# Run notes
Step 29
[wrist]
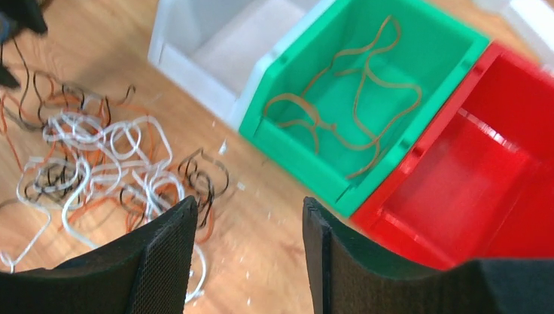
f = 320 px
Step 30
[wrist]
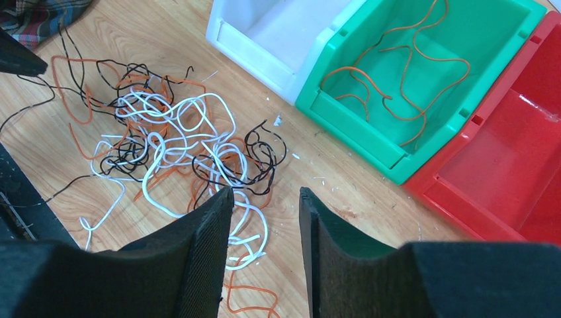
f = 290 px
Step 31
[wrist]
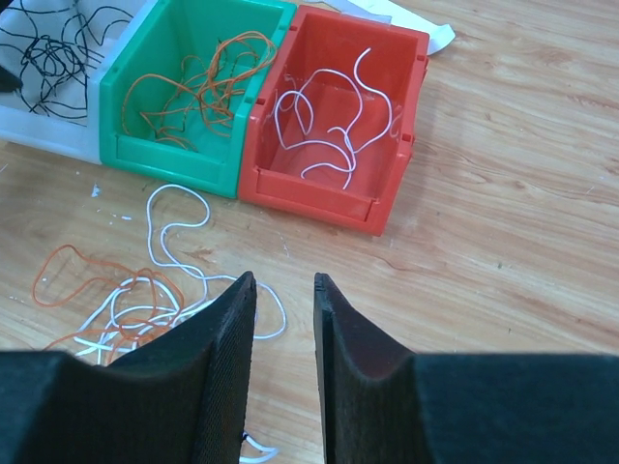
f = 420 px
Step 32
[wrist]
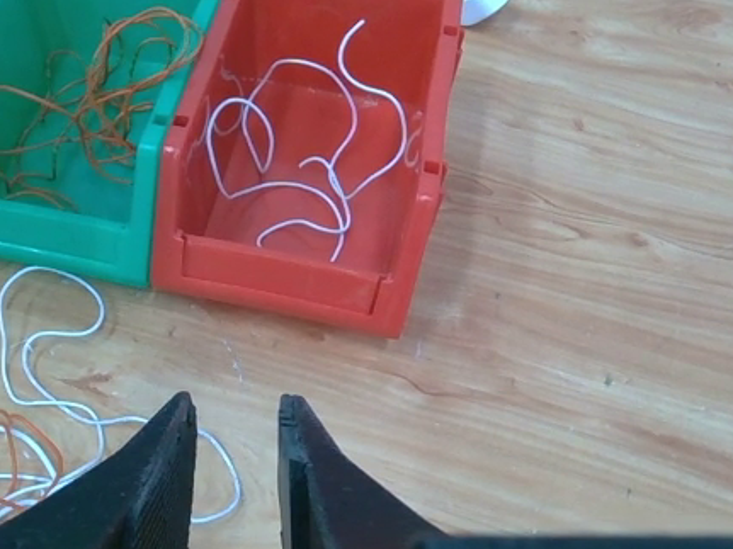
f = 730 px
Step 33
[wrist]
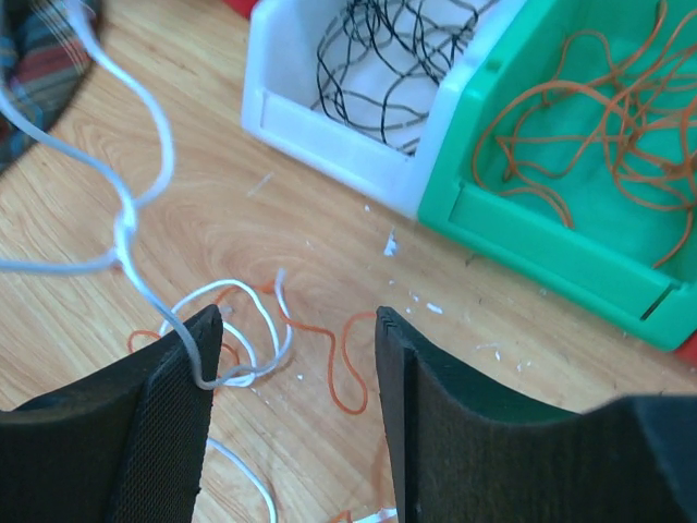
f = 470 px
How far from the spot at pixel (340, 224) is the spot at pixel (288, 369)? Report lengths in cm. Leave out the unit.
8.7

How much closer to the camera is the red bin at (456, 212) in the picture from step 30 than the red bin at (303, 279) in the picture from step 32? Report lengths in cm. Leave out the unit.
10.0

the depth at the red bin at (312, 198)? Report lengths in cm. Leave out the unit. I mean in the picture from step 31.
32.4

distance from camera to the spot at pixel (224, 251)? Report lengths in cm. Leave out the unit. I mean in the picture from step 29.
28.2

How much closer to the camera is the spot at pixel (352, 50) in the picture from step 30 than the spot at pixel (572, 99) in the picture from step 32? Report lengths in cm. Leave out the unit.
20.4

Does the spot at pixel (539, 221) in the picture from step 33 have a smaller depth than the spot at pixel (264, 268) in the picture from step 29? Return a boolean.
true

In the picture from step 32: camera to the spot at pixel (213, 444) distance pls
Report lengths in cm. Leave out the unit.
32.7

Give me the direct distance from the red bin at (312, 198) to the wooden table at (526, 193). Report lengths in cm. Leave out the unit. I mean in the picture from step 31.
20.6

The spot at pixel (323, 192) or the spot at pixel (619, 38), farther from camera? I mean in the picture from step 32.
spot at pixel (619, 38)

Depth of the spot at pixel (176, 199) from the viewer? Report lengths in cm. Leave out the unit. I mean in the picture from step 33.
30.0

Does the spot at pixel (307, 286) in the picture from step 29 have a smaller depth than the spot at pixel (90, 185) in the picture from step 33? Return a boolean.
true

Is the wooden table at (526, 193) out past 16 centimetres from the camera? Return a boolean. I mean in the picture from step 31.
true

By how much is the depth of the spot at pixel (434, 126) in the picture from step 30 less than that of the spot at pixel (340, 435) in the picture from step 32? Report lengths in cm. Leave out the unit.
10.0

